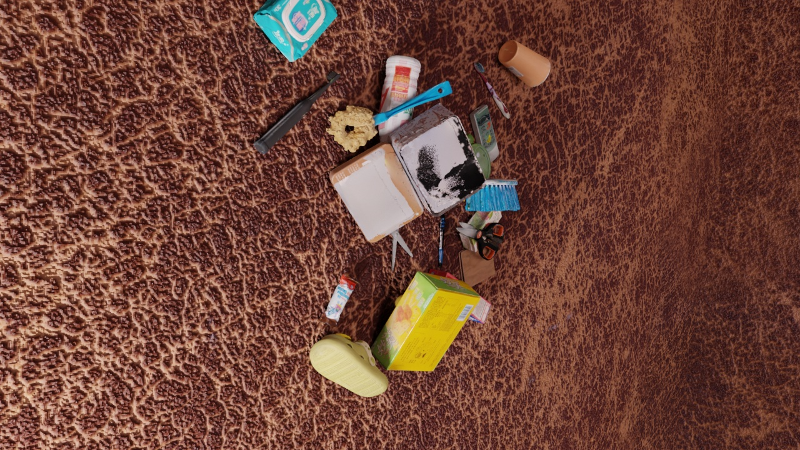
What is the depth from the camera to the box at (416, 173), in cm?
109.6
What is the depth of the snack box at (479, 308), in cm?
134.9
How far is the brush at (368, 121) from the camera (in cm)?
106.6
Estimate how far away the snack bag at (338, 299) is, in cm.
111.1
